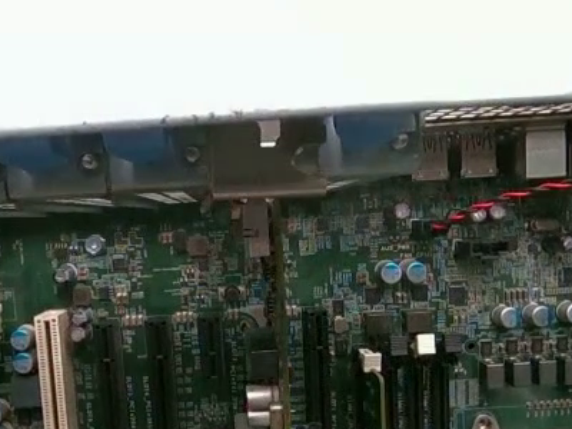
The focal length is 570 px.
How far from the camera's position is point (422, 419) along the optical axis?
0.23m

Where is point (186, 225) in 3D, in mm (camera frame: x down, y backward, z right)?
(4, -219, -39)

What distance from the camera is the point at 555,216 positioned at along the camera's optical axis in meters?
0.23

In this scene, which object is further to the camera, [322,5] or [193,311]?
[193,311]

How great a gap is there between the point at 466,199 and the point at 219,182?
0.474 ft

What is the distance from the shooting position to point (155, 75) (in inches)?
2.78

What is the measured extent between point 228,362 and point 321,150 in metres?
0.13

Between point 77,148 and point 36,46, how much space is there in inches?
1.59

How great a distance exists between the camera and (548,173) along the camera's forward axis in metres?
0.20

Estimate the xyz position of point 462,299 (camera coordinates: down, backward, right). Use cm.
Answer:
(3.4, -23.0, 7.0)

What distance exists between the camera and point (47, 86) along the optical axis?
6.9 centimetres

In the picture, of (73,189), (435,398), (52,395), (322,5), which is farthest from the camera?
(435,398)

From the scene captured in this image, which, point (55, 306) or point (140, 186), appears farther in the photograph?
point (55, 306)

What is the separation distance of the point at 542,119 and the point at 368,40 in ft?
0.47

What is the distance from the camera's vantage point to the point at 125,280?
0.22m

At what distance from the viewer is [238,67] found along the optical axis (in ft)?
0.23

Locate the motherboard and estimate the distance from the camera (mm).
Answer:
[172, 392], 211 mm

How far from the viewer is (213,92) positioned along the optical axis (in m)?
0.07
